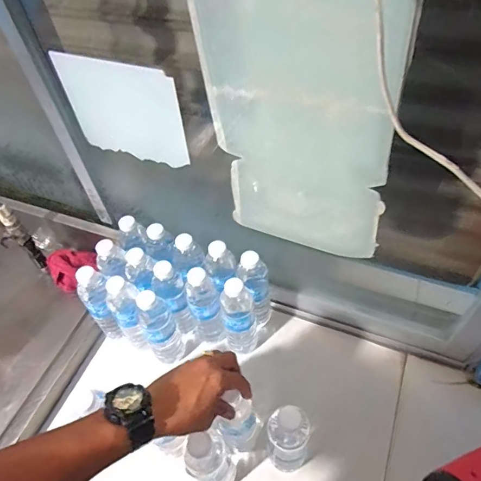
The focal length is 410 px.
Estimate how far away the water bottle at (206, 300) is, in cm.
75.3
